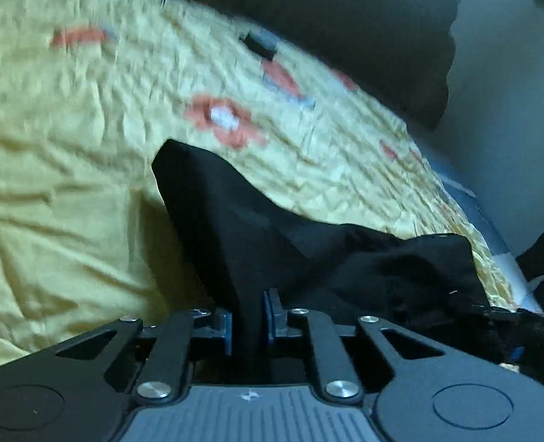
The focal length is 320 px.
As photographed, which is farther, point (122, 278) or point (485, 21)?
point (485, 21)

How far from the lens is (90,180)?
17.9 cm

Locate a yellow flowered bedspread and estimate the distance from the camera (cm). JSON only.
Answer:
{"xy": [38, 126], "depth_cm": 17.4}

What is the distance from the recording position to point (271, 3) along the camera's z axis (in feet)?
3.245

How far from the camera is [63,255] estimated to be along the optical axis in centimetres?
13.9

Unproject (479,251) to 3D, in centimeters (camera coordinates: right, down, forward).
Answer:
(51.7, 7.7, 67.4)

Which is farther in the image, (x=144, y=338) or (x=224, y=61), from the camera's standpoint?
(x=224, y=61)

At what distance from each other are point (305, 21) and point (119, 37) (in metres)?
1.018

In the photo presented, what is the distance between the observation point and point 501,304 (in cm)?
54.5

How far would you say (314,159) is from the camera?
1.272 feet

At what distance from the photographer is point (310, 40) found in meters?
1.182

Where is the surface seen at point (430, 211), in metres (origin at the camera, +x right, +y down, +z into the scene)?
(0.296, -0.016, 0.550)

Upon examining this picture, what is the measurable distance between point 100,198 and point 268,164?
0.179 meters

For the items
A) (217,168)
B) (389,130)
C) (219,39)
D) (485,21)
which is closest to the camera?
(217,168)

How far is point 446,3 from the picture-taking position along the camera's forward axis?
121.4 centimetres

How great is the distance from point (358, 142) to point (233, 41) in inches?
11.81

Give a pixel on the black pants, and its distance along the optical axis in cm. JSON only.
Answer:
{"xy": [252, 229], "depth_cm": 16.4}

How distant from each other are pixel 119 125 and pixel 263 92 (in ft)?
0.862

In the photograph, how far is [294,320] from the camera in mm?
100
